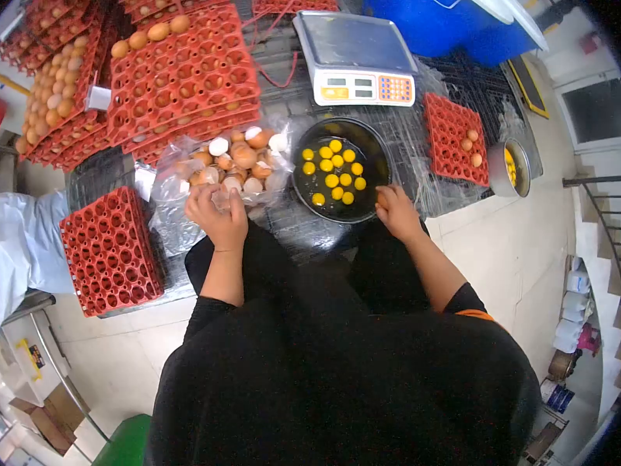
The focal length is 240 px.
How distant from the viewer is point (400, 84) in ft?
1.944

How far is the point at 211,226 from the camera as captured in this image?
335 millimetres

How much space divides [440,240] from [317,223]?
1.858 ft

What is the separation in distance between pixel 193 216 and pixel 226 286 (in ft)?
0.389

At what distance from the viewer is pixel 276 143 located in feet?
1.564

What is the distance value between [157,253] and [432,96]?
990 mm

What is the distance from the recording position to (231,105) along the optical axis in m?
0.370

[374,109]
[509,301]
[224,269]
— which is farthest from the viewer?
[509,301]

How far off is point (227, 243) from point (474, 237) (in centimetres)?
104.1

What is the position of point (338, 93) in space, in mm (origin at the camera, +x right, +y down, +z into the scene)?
(83, -377, 566)

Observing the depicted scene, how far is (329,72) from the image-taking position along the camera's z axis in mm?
527

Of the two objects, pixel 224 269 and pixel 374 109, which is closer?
pixel 224 269

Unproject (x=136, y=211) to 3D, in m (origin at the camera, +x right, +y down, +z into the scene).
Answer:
(-0.441, -0.059, 0.491)

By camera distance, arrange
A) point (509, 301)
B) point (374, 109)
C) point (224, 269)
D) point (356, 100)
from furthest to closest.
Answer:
1. point (509, 301)
2. point (374, 109)
3. point (356, 100)
4. point (224, 269)

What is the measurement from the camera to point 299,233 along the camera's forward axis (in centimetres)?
62.0

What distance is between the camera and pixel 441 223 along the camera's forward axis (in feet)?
2.742

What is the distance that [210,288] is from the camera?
338 mm

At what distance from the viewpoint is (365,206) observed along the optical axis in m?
0.646

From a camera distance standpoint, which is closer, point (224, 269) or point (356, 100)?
point (224, 269)

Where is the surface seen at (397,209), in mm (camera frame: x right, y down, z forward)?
(173, -47, 454)

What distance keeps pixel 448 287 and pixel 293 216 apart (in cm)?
40.7

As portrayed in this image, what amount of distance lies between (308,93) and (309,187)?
0.951 feet
